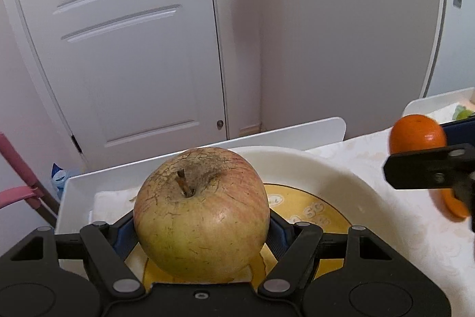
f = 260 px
Measuring sideways from the orange at (x=414, y=132), which edge of the frame, right or left, could a ruler reach only in the longest distance? Left
Would pulling the apple at (x=202, y=210) toward the orange at (x=414, y=132) mean dragging it to the left in the image? No
